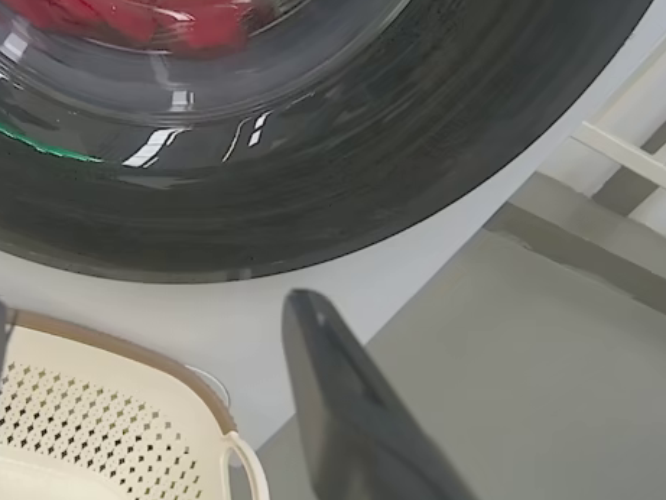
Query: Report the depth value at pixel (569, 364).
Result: 52.7 inches.
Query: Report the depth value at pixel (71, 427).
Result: 22.6 inches.
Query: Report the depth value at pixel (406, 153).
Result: 16.7 inches.
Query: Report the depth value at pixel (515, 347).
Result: 50.1 inches.
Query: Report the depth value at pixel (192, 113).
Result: 17.5 inches.
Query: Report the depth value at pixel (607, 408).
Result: 51.2 inches.
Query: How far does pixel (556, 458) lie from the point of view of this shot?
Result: 43.5 inches.
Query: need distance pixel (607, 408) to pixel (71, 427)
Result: 38.8 inches.
